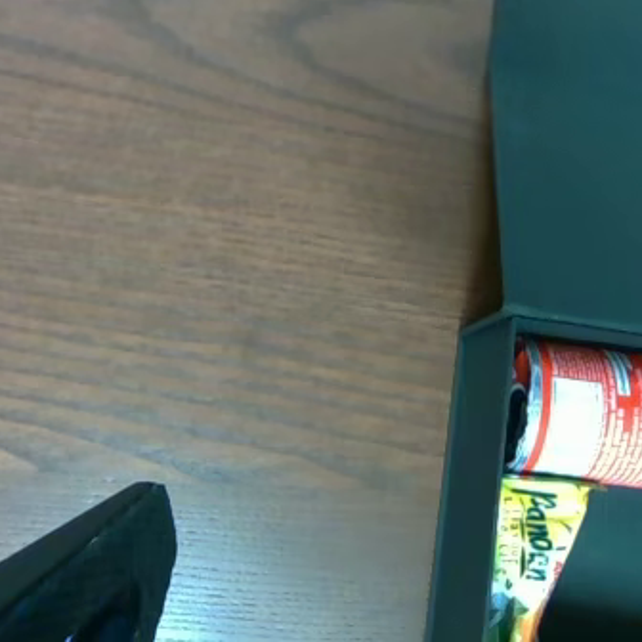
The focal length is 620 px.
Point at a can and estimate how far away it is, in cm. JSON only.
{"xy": [623, 415], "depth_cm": 27.5}
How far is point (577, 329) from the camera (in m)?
0.277
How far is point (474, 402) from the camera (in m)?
0.302
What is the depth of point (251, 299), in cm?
32.8
